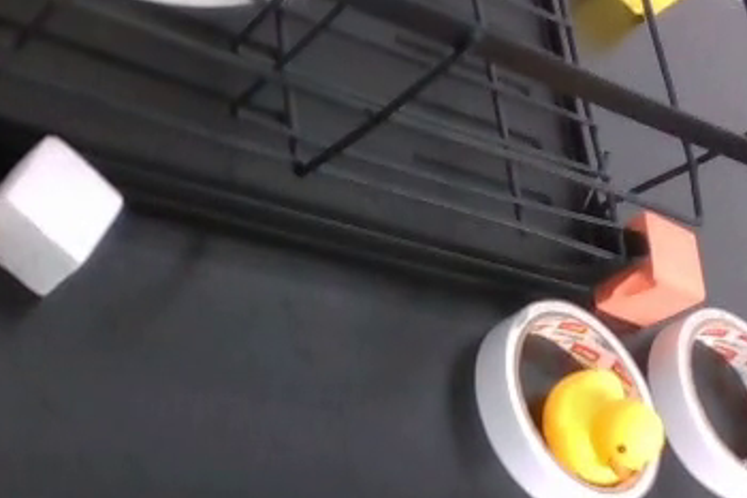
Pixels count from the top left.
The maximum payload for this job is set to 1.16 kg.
> I'd like to know the distance between the white cube at column 52, row 216 and the yellow duck at column 602, row 424. [m]
The distance is about 0.254m.
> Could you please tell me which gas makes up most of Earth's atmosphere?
Nitrogen makes up most of Earth's atmosphere.
> For this photo, is the white cube at column 52, row 216 or the yellow duck at column 602, row 424 closer to the camera?
The nearer one is the white cube.
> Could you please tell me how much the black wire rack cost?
I'm sorry, but I can't tell its price from a photo.
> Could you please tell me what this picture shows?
It shows a dark surface with a black wire rack, some small blocks, rolls of tape and a yellow toy duck.
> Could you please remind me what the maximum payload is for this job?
The maximum payload for this job is 1.16 kg.
> Would a ruler show the white cube at column 52, row 216 as wider than 0.05m?
no
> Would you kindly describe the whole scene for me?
A black wire rack stretches across the upper part of a dark surface, with a pale block on the left and an orange-pink block near the rack on the right. At the lower right are two white rolls of tape, and a yellow toy duck sits in one of them. A bit of something yellow is also visible at the top right.
